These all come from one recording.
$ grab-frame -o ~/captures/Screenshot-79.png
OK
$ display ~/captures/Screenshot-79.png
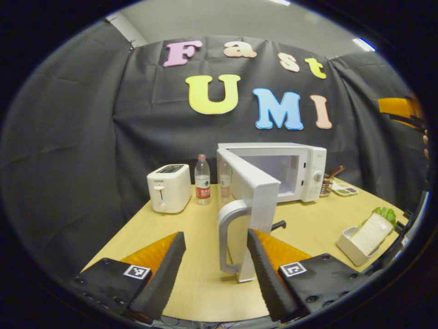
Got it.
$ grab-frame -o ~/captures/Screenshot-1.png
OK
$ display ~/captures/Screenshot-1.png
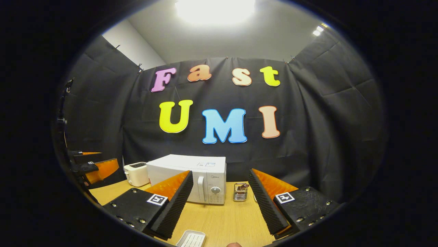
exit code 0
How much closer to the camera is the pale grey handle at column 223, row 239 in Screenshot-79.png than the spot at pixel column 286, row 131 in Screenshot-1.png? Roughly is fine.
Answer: 25 inches
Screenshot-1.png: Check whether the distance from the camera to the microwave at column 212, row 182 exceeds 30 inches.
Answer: no
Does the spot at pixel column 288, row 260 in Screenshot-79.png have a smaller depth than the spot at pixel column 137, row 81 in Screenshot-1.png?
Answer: yes
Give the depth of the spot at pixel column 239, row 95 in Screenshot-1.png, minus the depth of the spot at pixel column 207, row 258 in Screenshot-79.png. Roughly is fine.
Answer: 23 inches
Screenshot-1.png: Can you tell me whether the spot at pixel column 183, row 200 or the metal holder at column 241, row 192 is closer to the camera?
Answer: the spot at pixel column 183, row 200
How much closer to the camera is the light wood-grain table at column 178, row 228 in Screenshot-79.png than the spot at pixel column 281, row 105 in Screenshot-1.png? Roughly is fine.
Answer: 16 inches
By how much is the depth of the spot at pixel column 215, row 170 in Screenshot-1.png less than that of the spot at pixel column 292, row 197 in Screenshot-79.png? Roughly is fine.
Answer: 5 inches
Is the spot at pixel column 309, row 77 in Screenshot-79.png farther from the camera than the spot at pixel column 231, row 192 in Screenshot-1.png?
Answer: yes
